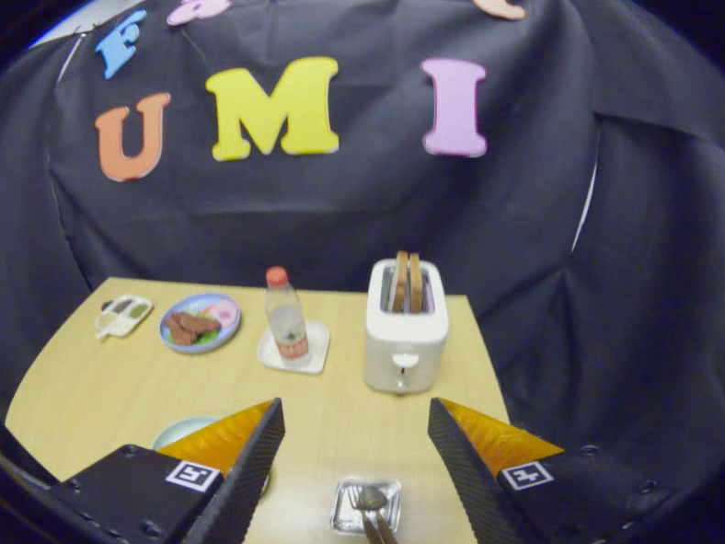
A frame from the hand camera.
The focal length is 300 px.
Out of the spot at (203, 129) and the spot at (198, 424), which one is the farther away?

The spot at (203, 129) is the more distant one.

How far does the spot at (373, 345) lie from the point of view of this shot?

I'd say 0.410 m.

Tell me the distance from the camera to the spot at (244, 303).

Around 0.695 m.

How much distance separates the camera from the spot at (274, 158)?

0.667 m from the camera.

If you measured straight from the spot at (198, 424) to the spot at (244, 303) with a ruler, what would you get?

About 0.387 m, straight-line.

